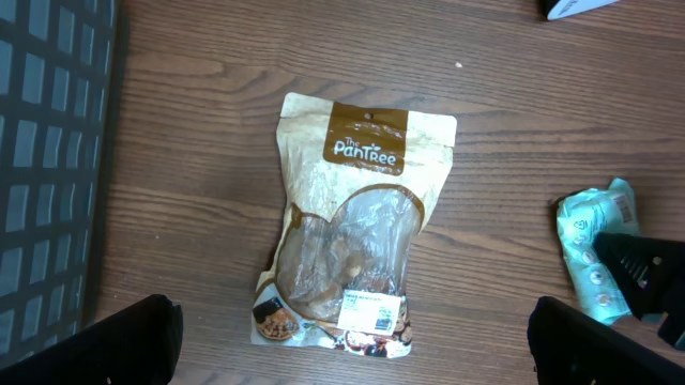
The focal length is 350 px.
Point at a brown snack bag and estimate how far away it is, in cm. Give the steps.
Position in the image: (367, 155)
Endpoints: (337, 348), (369, 108)
Apparent span = √((369 - 337)² + (348 - 108)²) = 242 px
Actual span ≈ 21.6 cm
Depth = focal length · actual span / apparent span = 350 · 21.6 / 242 = 31.2 cm
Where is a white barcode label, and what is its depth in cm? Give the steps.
Position in the image: (369, 310)
Endpoints: (342, 308), (397, 317)
Apparent span = √((397 - 342)² + (317 - 308)²) = 56 px
Actual span ≈ 4.8 cm
Depth = focal length · actual span / apparent span = 350 · 4.8 / 56 = 30.0 cm
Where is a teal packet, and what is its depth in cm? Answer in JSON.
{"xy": [597, 210], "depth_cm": 32.1}
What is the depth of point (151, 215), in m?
0.317
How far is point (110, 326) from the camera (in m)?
0.073
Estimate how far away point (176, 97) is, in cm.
31.6
